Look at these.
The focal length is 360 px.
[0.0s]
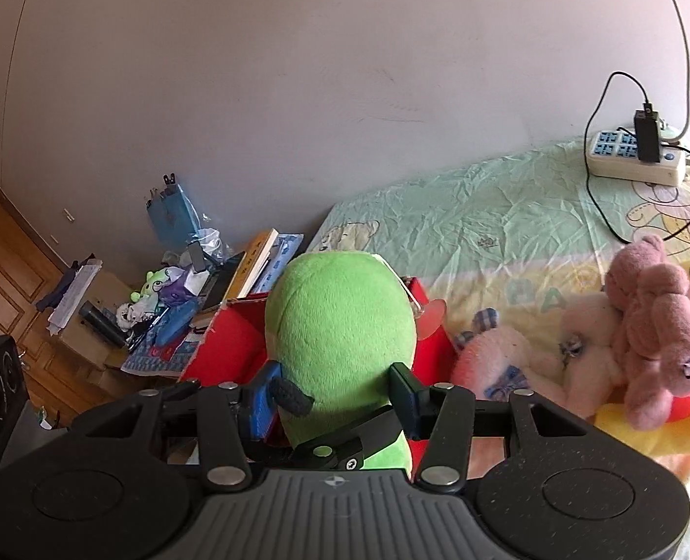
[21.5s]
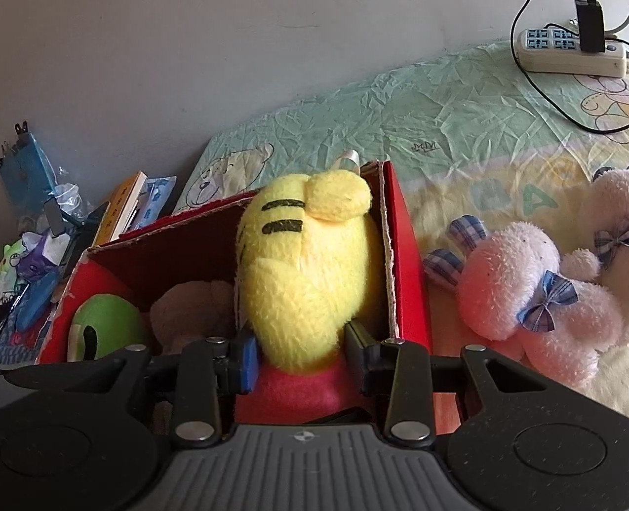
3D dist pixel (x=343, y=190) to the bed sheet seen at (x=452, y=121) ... 13.0 inches
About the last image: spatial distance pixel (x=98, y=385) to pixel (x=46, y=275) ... 32.3 inches
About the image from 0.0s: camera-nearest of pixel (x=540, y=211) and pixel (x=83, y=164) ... Pixel (x=540, y=211)
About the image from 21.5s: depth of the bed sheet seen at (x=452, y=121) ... 16.0 inches
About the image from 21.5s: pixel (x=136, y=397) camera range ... 2.7 inches
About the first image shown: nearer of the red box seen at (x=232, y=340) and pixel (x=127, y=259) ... The red box seen at (x=232, y=340)
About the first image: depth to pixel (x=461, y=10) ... 17.5 inches
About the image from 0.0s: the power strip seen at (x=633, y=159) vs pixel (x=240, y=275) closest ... The power strip seen at (x=633, y=159)
